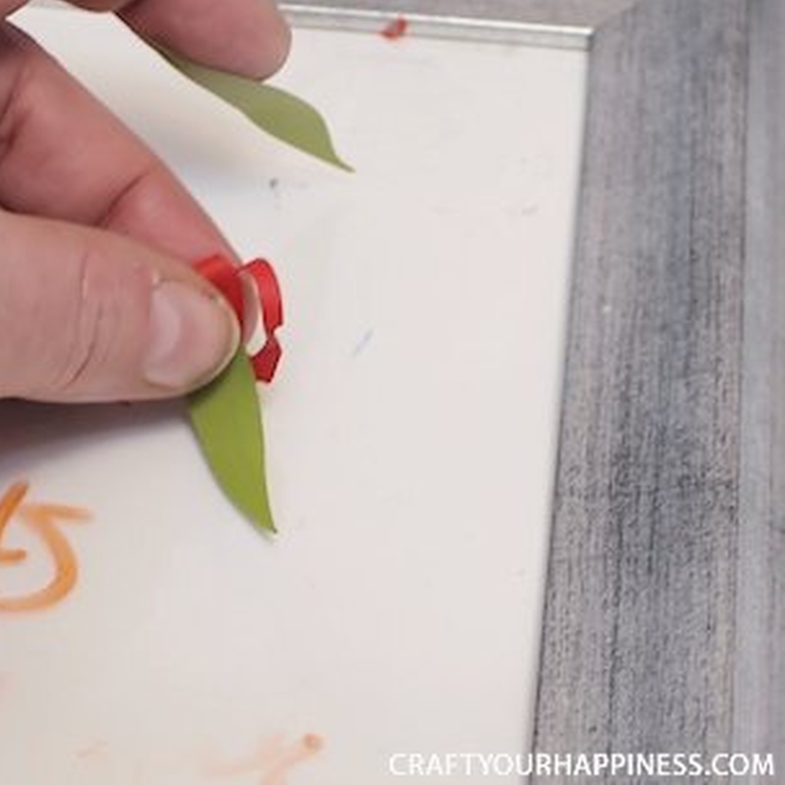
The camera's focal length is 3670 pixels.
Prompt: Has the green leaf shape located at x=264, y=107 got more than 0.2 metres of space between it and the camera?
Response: Yep

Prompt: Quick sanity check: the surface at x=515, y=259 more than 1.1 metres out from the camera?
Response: Nope

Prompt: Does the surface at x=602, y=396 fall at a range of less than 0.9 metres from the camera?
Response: Yep

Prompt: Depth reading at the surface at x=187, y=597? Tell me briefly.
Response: Its depth is about 0.467 metres.

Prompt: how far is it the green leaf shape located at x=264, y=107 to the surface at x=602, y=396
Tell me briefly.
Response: Around 0.063 metres, point to point.

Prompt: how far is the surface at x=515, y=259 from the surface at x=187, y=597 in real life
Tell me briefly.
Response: It's about 0.074 metres.

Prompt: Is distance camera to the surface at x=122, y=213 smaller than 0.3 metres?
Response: Nope

